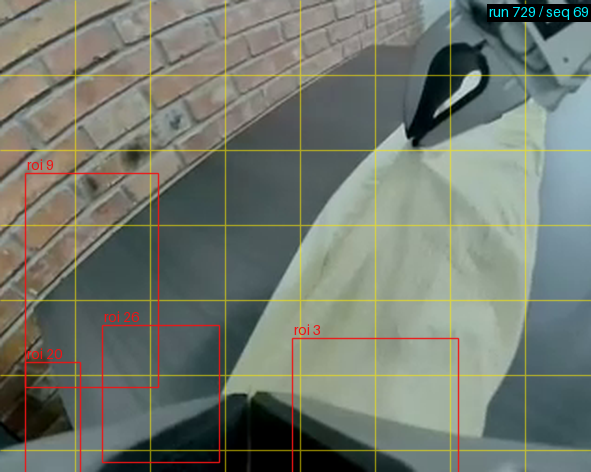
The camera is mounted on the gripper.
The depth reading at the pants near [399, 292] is 0.26 m.
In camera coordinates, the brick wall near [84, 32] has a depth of 0.28 m.
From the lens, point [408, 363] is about 0.20 m away.
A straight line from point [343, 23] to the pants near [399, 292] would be 0.82 m long.
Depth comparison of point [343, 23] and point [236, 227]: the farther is point [343, 23].
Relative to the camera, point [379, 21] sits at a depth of 0.88 m.
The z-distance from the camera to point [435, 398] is 0.18 m.
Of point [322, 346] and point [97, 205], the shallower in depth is point [322, 346].
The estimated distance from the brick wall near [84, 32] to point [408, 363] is 0.55 m.
